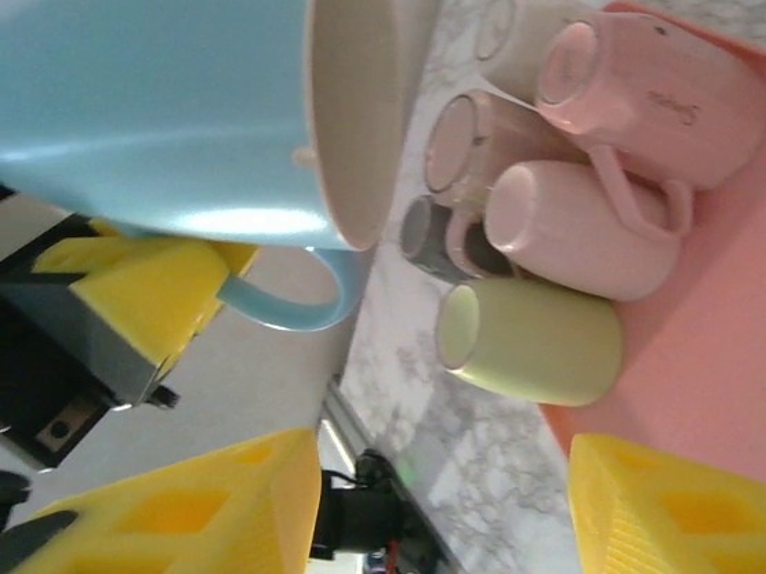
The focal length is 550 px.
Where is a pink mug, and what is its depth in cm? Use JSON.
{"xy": [660, 105], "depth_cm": 27.2}
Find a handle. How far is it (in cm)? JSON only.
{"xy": [617, 186], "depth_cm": 29.5}
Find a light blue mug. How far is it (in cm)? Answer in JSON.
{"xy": [200, 84], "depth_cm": 11.6}
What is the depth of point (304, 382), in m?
0.839
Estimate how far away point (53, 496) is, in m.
0.703
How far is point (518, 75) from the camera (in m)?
0.365
